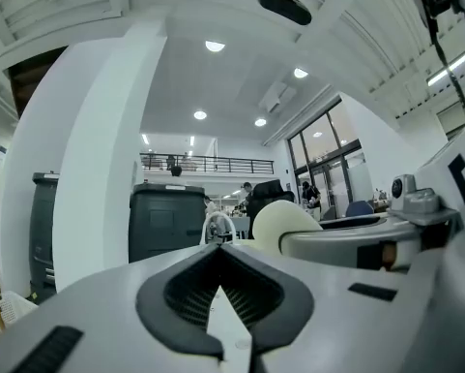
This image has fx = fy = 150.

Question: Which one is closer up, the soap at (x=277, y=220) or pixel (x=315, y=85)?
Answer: the soap at (x=277, y=220)

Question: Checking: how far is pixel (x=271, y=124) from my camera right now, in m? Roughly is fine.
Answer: 6.4 meters

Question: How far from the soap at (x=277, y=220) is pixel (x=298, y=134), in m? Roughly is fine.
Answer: 7.4 meters

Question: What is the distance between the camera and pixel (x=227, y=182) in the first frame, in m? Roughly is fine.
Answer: 6.5 meters

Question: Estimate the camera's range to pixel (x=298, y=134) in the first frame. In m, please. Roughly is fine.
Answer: 6.4 meters

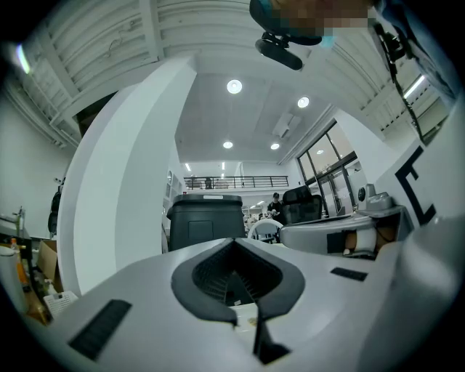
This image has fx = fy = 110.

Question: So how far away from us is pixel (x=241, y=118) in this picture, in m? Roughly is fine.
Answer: 4.4 meters

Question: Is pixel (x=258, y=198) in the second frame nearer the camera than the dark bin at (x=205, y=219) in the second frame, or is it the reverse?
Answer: the dark bin at (x=205, y=219) in the second frame

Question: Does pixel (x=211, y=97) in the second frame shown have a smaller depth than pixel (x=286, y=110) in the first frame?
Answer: yes

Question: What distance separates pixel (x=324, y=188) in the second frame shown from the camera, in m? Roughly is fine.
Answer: 4.5 meters

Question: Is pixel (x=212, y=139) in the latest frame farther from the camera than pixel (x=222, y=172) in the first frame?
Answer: no

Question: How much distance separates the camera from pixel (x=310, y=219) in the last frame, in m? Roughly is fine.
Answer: 0.9 meters

